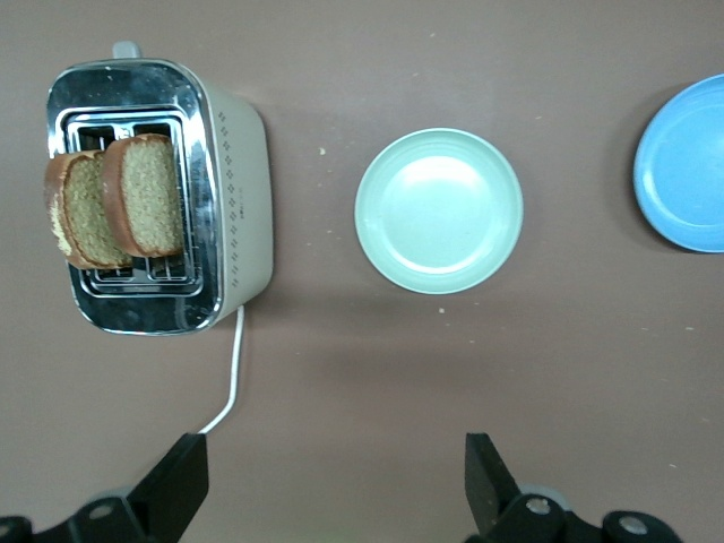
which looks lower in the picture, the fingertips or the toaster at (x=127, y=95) In the picture, the fingertips appear lower than the toaster at (x=127, y=95).
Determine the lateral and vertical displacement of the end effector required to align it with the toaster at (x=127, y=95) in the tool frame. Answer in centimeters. Move the gripper 20 centimeters left and 20 centimeters up.
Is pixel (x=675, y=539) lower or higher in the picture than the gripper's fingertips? In the picture, pixel (x=675, y=539) appears lower than the gripper's fingertips.
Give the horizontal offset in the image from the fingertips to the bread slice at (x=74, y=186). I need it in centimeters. It comes to 23 centimeters left.
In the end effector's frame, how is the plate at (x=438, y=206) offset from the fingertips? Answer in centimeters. The hand-frame displacement from the fingertips to the plate at (x=438, y=206) is 10 centimeters right, 12 centimeters up and 39 centimeters forward.
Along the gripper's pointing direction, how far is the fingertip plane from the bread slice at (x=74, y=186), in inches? About 8 inches, forward only.
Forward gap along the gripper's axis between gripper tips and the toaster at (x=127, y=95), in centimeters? Still 23 centimeters.
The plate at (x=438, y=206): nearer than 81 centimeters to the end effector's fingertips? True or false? True
